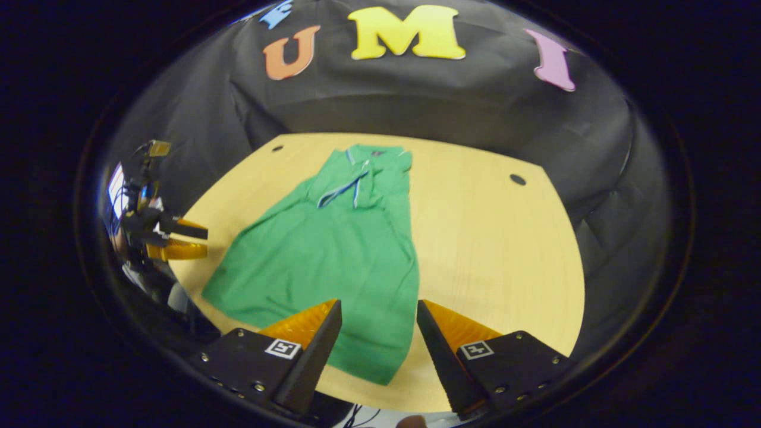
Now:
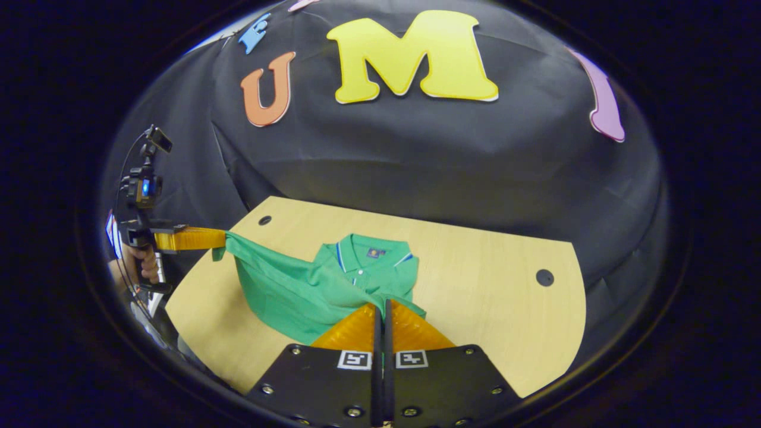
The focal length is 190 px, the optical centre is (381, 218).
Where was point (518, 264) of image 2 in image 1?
[494, 169]
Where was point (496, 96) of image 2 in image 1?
[463, 56]
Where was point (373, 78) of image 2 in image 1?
[381, 44]
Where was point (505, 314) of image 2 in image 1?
[487, 191]
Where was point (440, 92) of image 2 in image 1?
[426, 53]
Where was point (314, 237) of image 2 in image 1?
[325, 152]
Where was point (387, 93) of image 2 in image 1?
[389, 53]
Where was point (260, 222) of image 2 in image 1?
[273, 150]
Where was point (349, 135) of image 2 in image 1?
[359, 78]
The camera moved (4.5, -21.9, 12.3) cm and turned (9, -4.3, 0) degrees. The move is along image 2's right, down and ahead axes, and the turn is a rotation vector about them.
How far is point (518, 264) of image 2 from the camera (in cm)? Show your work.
Same point in image 1: (494, 169)
Lens distortion: too large to triangulate
Depth ≈ 35.1 cm
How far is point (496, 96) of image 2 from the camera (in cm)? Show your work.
Same point in image 1: (463, 56)
Lens distortion: too large to triangulate
Depth ≈ 23.5 cm
